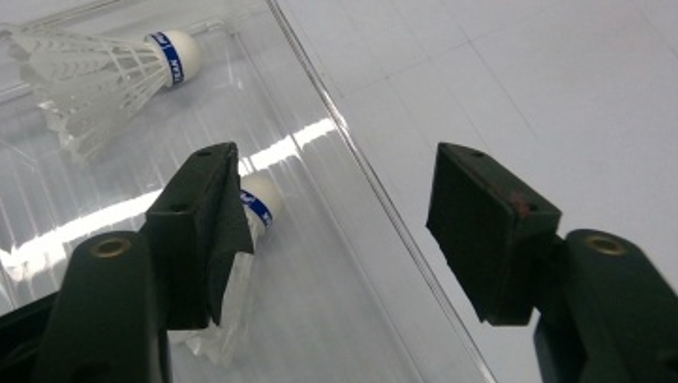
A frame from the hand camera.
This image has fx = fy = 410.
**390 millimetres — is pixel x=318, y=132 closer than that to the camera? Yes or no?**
yes

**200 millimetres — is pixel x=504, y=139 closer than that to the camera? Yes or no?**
no

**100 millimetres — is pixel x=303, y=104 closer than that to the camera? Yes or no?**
no

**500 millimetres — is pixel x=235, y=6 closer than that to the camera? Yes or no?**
yes

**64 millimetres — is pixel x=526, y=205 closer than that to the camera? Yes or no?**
no

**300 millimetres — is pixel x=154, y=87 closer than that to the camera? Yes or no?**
yes

